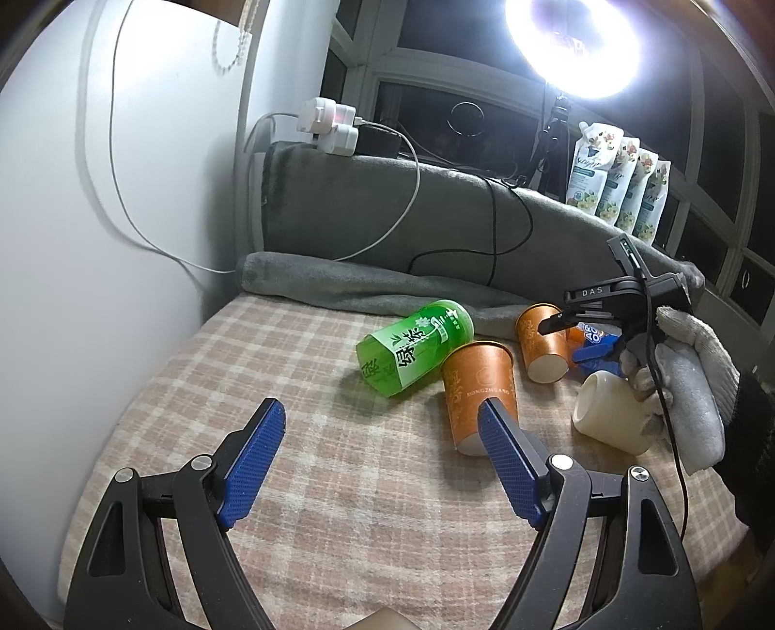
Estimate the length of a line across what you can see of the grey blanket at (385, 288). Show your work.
Physical size ≈ 5.9 cm
Edges: (381, 315), (389, 270)
Size in the image = √((389 - 381)² + (315 - 270)²) = 46 px
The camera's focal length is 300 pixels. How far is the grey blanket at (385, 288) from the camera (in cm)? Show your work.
Distance = focal length · physical size / size in the image = 300 · 5.9 / 46 = 38.5 cm
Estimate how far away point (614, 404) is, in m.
0.218
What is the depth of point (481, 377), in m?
0.230
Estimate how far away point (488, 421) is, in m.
0.105
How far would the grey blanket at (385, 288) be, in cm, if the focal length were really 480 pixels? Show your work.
Distance = focal length · physical size / size in the image = 480 · 5.9 / 46 = 61.6 cm
